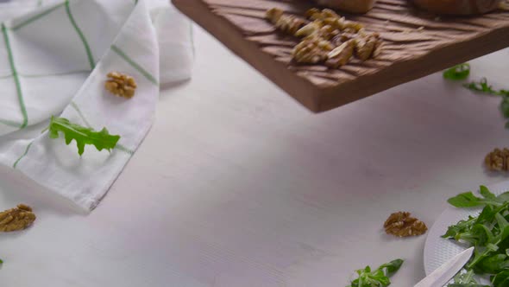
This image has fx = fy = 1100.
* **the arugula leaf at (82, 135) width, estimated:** 0.02 m
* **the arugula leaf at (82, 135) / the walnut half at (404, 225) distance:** 0.26 m
